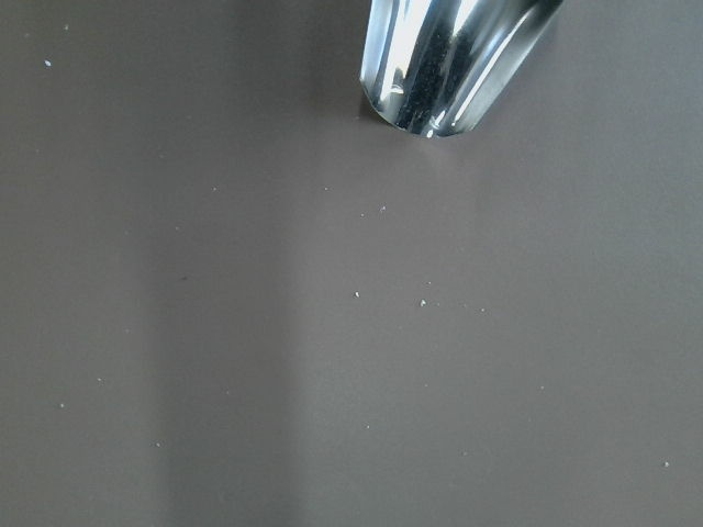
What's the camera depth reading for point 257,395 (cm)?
32.6 centimeters.
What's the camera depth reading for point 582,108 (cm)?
28.9 centimeters.
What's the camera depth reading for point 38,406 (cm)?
33.3 centimeters.
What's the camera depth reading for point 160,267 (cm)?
31.4 centimeters.
